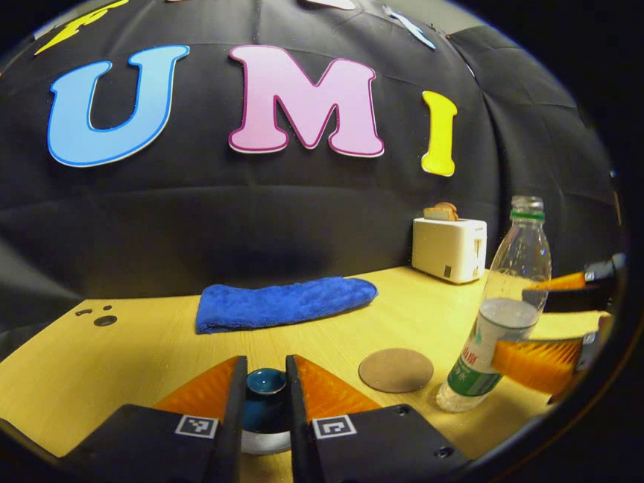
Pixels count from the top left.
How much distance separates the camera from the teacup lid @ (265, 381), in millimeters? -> The teacup lid @ (265, 381) sits about 111 millimeters away.
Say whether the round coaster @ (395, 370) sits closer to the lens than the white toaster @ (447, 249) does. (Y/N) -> Y
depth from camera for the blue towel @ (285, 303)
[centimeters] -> Maybe 41.8 centimeters.
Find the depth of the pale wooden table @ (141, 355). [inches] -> Roughly 8.8 inches from the viewpoint.
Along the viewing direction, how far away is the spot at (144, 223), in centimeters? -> 34.7 centimeters.
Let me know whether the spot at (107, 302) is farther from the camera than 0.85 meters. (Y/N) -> N
